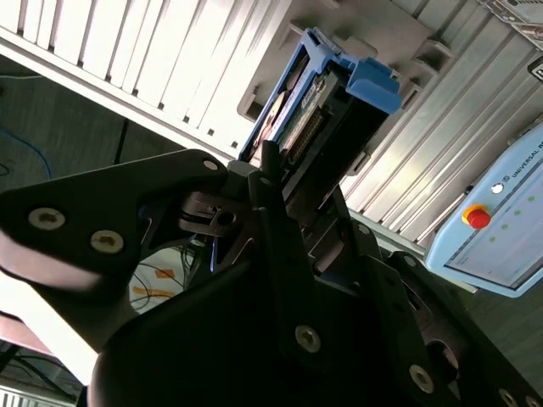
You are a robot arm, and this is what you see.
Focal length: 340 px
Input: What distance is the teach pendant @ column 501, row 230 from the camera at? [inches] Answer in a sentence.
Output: Its depth is about 21.0 inches.
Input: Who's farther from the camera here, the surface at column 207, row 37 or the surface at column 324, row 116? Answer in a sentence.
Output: It's the surface at column 207, row 37.
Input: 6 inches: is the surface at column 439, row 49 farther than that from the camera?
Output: yes
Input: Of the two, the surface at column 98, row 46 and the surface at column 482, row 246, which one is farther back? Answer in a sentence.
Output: The surface at column 482, row 246 lies farther out.
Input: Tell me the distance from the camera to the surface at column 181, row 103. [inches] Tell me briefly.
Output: Approximately 19.0 inches.
